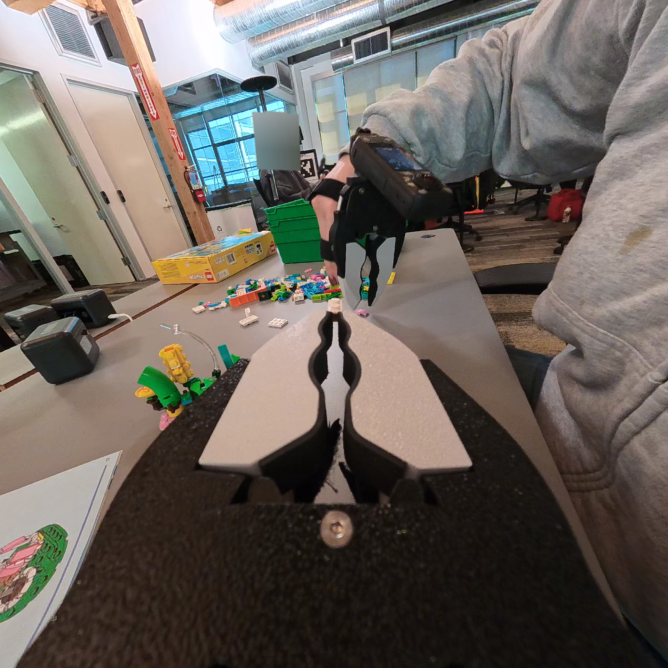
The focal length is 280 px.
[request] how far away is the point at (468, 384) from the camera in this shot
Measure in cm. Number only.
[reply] 23.2
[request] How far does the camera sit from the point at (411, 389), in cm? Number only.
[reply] 8.4
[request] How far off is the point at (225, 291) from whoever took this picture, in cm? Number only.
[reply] 57.6
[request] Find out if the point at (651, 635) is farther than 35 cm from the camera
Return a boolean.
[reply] false
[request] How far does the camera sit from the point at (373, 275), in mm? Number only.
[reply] 353
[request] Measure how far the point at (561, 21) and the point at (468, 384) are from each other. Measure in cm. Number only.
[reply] 33.5
